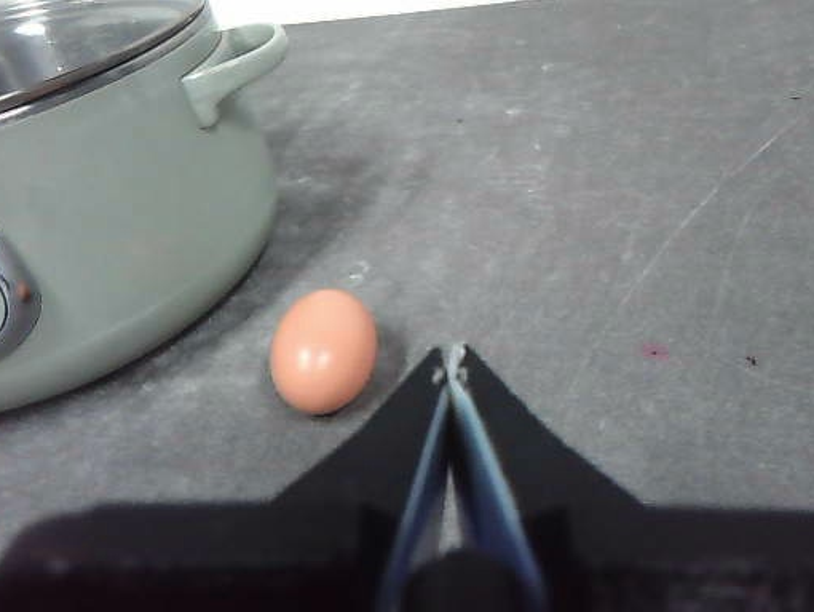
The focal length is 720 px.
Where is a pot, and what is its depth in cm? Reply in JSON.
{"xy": [86, 243], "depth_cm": 29.1}
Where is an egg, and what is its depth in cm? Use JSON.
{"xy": [323, 350], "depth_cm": 28.2}
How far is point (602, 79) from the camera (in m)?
0.549
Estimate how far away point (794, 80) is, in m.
0.493
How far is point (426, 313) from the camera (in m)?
0.346
